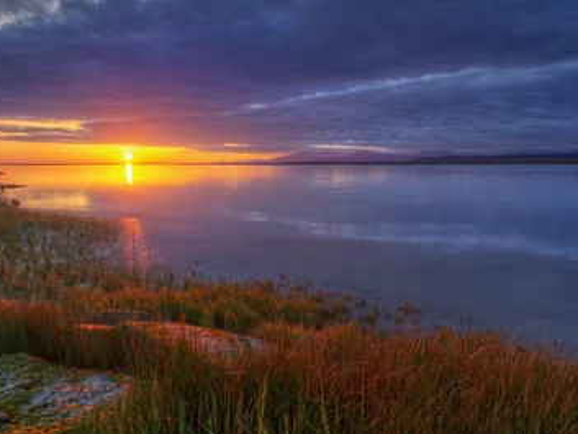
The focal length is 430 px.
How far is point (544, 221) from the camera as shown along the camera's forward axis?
37482 mm

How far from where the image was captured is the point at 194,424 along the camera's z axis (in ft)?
8.94

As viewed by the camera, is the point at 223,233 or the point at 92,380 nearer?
the point at 92,380

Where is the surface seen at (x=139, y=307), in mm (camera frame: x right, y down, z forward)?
(-4007, 2434, 10983)

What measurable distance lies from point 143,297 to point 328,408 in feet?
34.2

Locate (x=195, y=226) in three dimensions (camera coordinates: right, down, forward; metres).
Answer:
(-7.16, 0.85, 31.84)

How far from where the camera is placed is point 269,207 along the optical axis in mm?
47034

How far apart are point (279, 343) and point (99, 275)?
13.6 m

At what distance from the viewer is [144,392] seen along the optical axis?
113 inches

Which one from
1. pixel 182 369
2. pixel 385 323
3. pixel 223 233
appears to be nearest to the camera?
pixel 182 369

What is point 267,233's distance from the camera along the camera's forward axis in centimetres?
2952

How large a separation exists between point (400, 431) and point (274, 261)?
19003 mm

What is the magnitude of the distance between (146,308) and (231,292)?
144 inches

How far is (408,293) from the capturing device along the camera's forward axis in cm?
1657

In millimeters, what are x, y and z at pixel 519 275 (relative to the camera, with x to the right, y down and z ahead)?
(10440, 2793, 20227)

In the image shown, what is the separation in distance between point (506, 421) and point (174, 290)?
1278 centimetres

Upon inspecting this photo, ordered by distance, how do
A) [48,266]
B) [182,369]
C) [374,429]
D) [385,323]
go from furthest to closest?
[48,266]
[385,323]
[182,369]
[374,429]

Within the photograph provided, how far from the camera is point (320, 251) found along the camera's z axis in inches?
944

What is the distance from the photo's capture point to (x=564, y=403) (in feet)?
10.6

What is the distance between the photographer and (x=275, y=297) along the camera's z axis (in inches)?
555

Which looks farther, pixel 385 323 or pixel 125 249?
pixel 125 249

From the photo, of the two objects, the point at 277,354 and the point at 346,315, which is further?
the point at 346,315

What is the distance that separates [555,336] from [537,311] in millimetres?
2319
